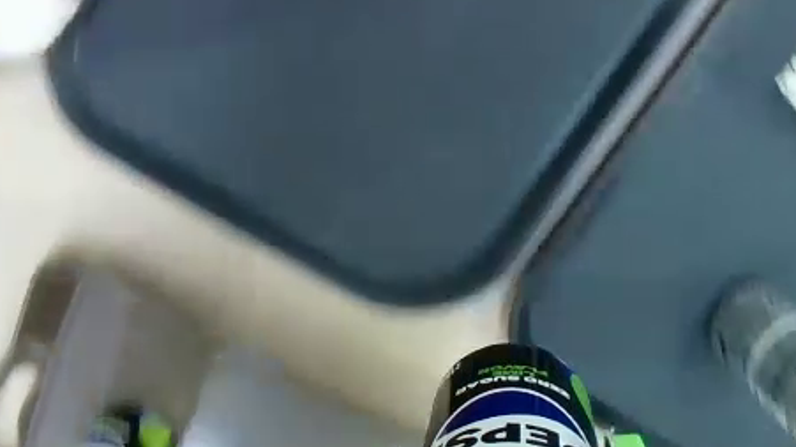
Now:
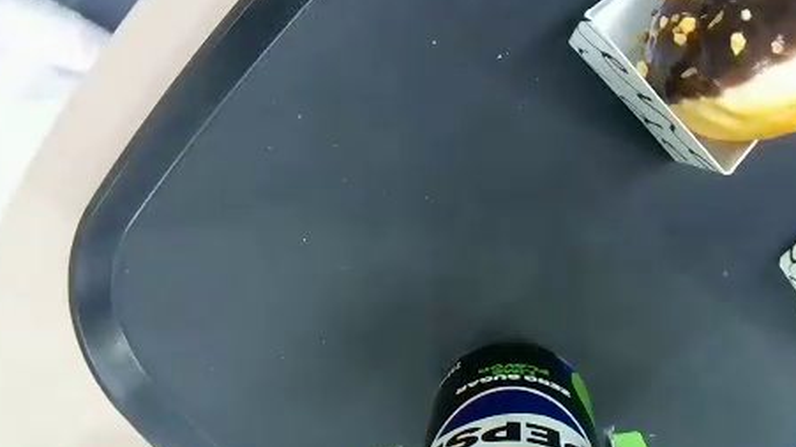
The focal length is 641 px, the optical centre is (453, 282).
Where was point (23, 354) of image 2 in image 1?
[10, 152]
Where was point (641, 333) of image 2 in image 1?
out of view
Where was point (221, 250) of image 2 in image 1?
out of view
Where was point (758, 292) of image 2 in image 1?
out of view
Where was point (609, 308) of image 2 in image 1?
out of view
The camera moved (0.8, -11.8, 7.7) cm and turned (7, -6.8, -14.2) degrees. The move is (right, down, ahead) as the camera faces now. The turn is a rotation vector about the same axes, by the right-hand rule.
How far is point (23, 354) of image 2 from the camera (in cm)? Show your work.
Same point in image 1: (10, 152)
Lens distortion: too large to triangulate
Depth by eye ~ 24.0 cm
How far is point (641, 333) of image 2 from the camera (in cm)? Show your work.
Same point in image 1: out of view, so can't triangulate
Depth by eye ~ 20.7 cm
